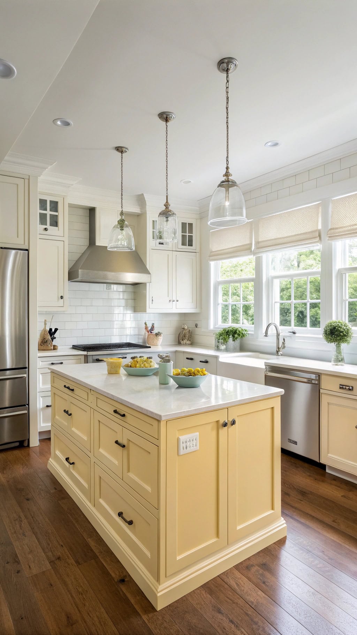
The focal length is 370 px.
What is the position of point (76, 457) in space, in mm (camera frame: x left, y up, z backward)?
(745, -1028, -2732)

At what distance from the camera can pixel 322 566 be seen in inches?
79.3

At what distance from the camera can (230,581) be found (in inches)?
74.7

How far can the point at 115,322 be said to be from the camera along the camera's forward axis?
5.17m

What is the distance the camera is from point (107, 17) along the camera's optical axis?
75.4 inches

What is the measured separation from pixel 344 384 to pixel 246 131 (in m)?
2.27

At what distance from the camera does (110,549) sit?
217 cm

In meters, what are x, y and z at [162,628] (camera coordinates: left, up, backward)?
(0.07, -1.34, -1.61)

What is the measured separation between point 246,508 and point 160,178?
139 inches

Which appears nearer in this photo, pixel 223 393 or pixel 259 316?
pixel 223 393

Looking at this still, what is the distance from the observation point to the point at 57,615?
5.58 feet

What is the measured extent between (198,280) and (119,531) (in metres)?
3.85

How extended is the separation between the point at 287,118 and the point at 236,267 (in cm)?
222

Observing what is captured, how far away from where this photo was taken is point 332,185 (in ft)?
11.8

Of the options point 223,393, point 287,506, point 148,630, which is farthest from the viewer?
point 287,506

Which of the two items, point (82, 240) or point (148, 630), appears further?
point (82, 240)

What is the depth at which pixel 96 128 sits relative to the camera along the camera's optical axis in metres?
3.11

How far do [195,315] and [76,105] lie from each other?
337 cm

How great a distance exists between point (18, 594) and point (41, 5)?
2.69 m

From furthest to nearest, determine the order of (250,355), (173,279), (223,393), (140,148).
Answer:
1. (173,279)
2. (250,355)
3. (140,148)
4. (223,393)

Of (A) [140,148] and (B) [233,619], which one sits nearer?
(B) [233,619]

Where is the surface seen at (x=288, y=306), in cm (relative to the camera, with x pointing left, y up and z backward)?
(-125, 12, -424)

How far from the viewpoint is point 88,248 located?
474 centimetres
